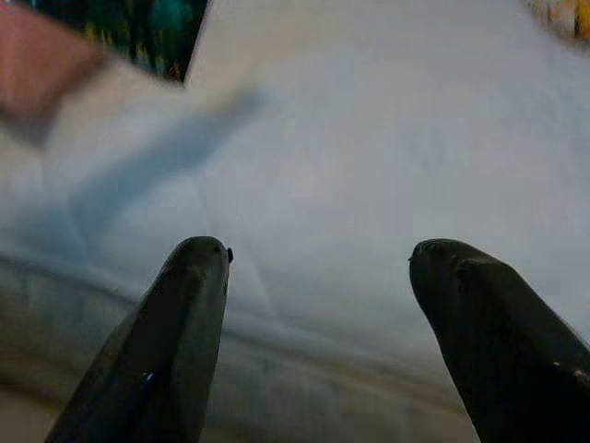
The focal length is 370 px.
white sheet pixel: (322, 184)
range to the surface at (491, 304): 68 mm.
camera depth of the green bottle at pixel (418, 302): Not visible.
